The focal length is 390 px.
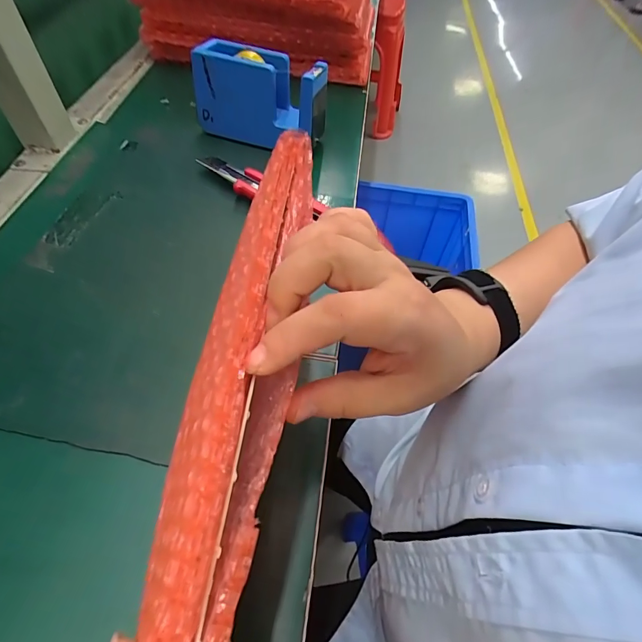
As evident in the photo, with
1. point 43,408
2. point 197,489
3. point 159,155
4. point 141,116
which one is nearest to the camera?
point 197,489

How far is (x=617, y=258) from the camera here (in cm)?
20.4

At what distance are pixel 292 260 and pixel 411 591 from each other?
0.201 metres

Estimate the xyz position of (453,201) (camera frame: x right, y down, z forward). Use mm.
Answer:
(344, -311, 1022)

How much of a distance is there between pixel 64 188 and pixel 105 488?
11.18 inches

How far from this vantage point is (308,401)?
17.5 centimetres

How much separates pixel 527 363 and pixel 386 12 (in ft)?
6.255

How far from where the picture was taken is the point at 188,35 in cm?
49.0

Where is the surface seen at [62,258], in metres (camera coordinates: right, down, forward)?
(-0.208, -0.050, 0.317)

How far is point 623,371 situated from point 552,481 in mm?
51

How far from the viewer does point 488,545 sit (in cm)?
16.1

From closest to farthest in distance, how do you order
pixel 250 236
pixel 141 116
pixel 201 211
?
1. pixel 250 236
2. pixel 201 211
3. pixel 141 116

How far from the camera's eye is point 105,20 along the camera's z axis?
1.575ft

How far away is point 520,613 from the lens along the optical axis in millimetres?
140

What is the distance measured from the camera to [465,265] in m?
0.971

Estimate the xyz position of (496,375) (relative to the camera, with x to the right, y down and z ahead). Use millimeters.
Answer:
(93, 29, 209)

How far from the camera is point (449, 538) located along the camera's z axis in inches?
7.15

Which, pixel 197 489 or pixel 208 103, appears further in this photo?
pixel 208 103

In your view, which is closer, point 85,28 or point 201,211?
point 201,211

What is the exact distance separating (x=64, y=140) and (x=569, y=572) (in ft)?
1.704

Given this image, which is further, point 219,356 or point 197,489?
point 219,356

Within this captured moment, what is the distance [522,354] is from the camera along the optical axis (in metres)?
0.198

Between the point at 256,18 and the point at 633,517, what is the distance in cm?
57.3
